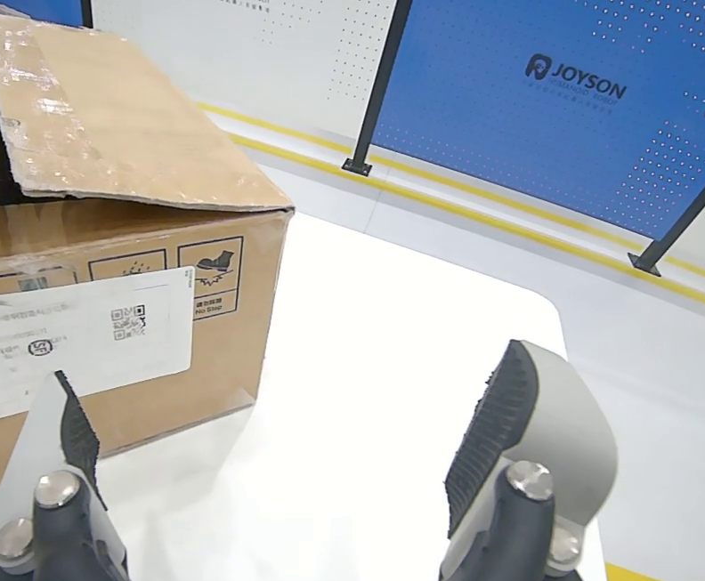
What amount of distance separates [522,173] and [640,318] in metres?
0.820

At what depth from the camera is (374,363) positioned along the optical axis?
1.242 ft

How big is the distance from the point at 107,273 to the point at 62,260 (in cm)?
1.9

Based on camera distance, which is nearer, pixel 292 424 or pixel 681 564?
pixel 292 424

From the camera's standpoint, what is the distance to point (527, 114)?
202.4cm

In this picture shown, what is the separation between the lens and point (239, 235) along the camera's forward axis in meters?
0.212

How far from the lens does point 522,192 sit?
2227 millimetres

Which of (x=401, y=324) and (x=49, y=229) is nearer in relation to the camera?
(x=49, y=229)

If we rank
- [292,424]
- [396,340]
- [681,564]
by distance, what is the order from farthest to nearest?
[681,564], [396,340], [292,424]

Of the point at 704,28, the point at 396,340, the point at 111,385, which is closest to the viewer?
the point at 111,385

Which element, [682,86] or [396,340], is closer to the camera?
[396,340]

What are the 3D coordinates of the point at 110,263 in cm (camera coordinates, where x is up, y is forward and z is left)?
(1.1, 18.0, 10.7)

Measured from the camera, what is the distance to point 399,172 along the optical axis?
89.02 inches

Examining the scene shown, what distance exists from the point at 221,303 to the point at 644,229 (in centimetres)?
247.4

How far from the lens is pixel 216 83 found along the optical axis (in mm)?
2187

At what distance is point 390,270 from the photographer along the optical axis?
49.5 centimetres

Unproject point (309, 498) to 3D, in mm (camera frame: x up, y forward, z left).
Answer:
(-138, 271, 29)

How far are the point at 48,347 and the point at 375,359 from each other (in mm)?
257

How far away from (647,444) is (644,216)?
50.82 inches

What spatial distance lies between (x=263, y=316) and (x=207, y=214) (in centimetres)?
7.8

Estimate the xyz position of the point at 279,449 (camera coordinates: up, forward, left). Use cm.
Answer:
(-11.4, 29.2, 5.2)

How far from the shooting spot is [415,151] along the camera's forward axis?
2.222 meters

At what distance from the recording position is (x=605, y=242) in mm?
2265
